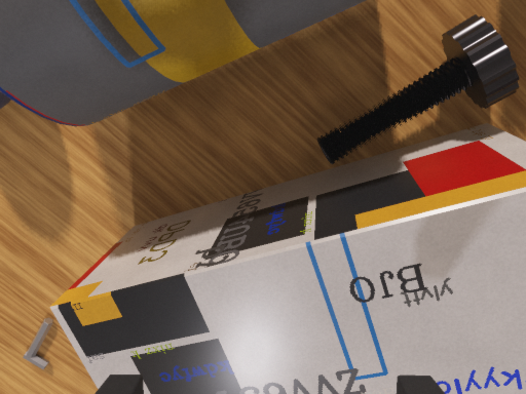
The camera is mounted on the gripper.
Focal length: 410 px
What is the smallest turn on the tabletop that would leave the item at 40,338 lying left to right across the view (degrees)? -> 57 deg
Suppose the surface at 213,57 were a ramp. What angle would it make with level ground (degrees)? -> 72 deg
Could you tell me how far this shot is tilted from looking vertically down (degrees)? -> 22 deg
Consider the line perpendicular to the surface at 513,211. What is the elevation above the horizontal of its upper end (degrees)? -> 90 deg
